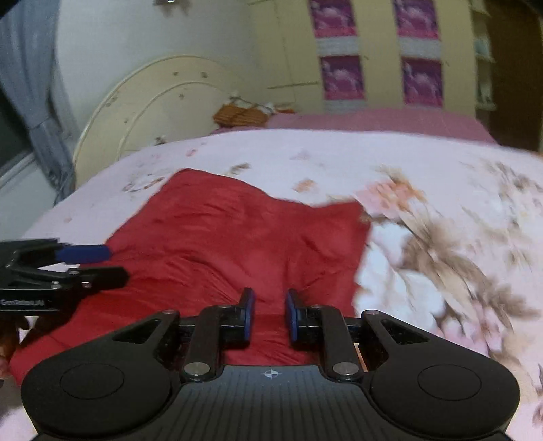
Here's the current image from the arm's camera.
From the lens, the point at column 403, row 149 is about thirty-nine centimetres away.
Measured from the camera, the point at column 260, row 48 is one hundred ninety-five centimetres away.
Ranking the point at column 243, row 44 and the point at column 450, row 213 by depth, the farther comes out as the point at column 243, row 44.
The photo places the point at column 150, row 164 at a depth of fifty-seven centimetres.
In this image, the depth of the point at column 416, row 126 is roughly one hundred twenty-two centimetres.
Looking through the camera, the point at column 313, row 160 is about forty centimetres away.
